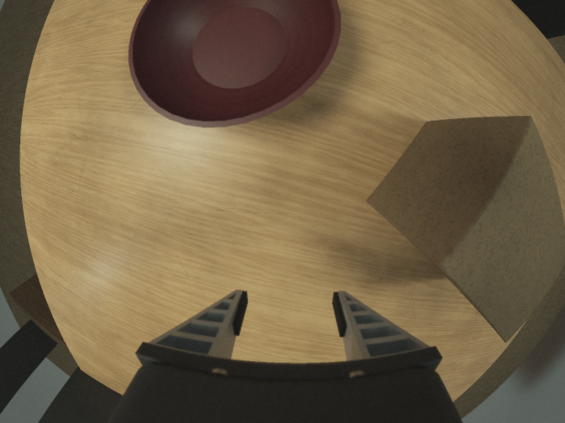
1. Of the bowl at [230, 56] and the box at [481, 211], which lies nearer to the camera?
Looks like the box.
2. Is the spot at pixel [492, 126] more remote from the camera than the spot at pixel [140, 308]?
No.
3. Camera-to-spot at pixel [413, 23] range in cm?
10.5 cm from the camera.
